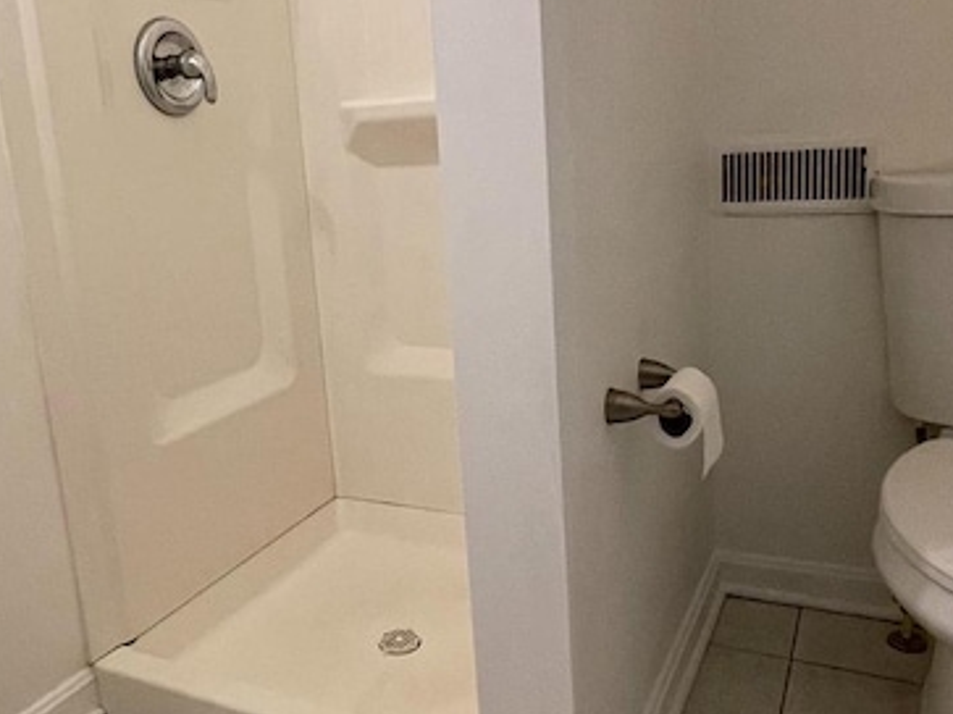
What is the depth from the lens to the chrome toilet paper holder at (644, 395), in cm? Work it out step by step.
Edges: (603, 415), (692, 415)
Real size parallel to the image plane ≈ 10.5 cm
Size in the image = 692 − 603 = 89 px
Focal length ≈ 860 px
Distance from the camera = focal length × real size ÷ size in the image = 860 × 10.5 ÷ 89 = 101.5 cm
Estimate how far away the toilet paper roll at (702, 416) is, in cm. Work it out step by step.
Edges: (649, 392), (713, 469)
Real size parallel to the image plane ≈ 12.1 cm
Size in the image = √((713 − 649)² + (469 − 392)²) = 100 px
Distance from the camera = focal length × real size ÷ size in the image = 860 × 12.1 ÷ 100 = 104.1 cm
